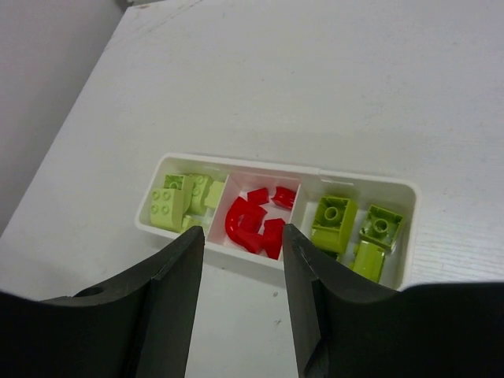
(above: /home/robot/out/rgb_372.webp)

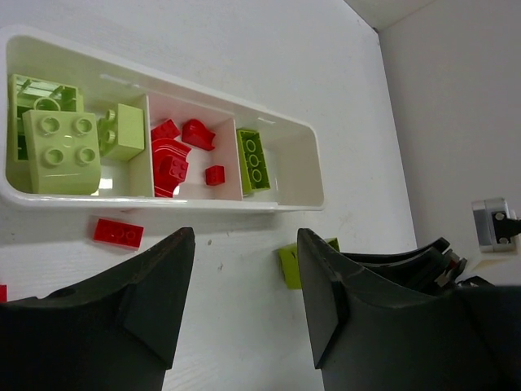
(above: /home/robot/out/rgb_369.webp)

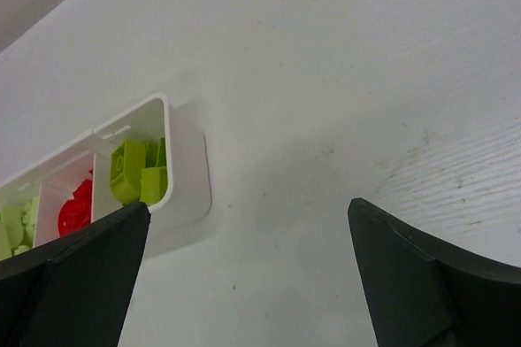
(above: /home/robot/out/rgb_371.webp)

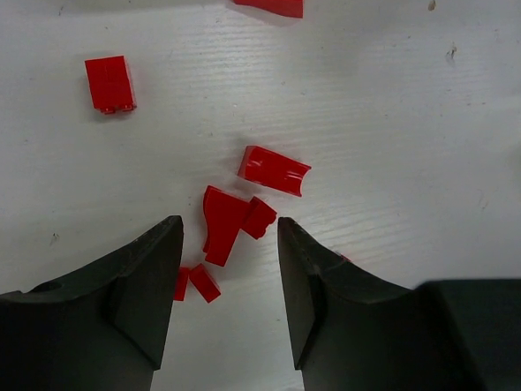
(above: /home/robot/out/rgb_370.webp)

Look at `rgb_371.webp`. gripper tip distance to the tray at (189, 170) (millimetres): 132
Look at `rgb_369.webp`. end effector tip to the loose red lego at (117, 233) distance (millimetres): 128
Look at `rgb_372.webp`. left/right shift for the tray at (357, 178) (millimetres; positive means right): +98
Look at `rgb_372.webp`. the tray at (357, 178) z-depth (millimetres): 274
